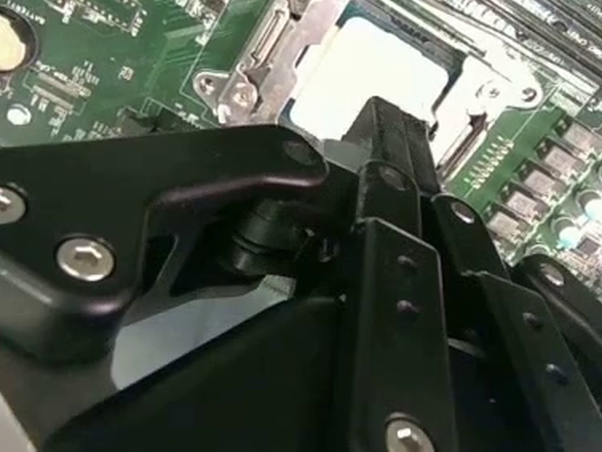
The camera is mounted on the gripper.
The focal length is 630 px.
In camera coordinates, the spot at pixel (251, 184) has a depth of 10.0 cm.
Between the spot at pixel (150, 384) and the spot at pixel (444, 289), the greater distance from the camera belongs to the spot at pixel (444, 289).
The Euclidean distance from the spot at pixel (543, 441) to the spot at pixel (328, 412) measures 2.6 cm.
Relative to the camera, the spot at pixel (513, 435) sits at a depth of 8.0 cm.
The distance of the spot at pixel (513, 435) from the spot at pixel (444, 289) is about 3.1 cm.
The z-distance from the camera to the spot at pixel (328, 412) is 7.2 cm.
The scene depth at the spot at pixel (559, 417) is 7.6 cm.
